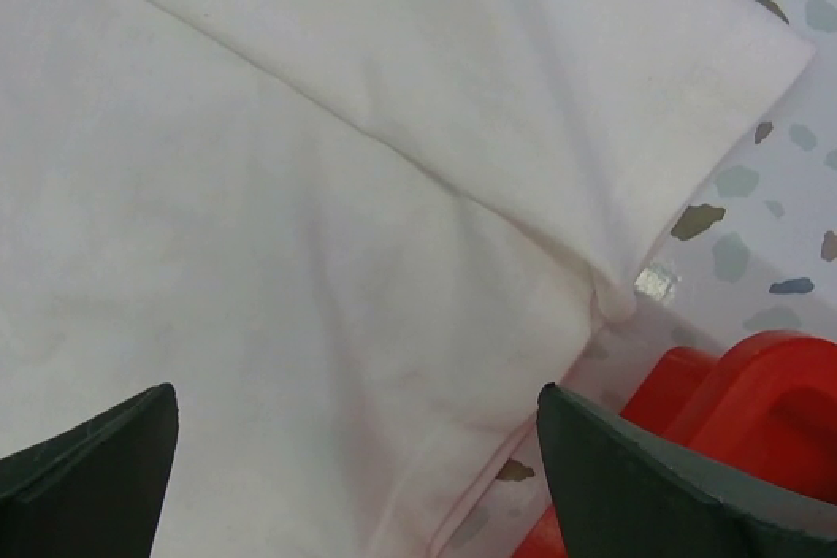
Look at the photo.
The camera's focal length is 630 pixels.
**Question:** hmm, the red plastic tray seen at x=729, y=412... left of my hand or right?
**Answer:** right

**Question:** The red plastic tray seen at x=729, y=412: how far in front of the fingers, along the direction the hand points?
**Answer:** around 0.3 in

